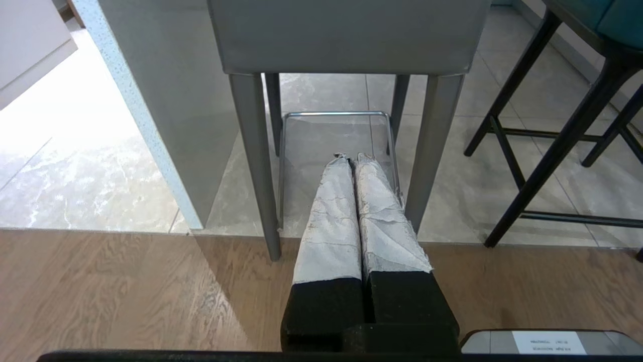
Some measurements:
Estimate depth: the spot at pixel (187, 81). 81.8cm
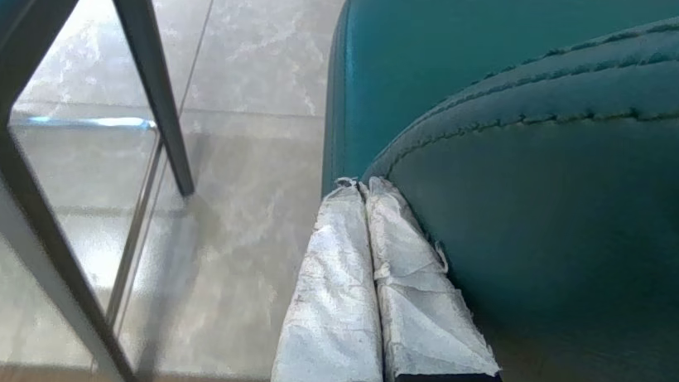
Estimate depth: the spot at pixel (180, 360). 85.2cm
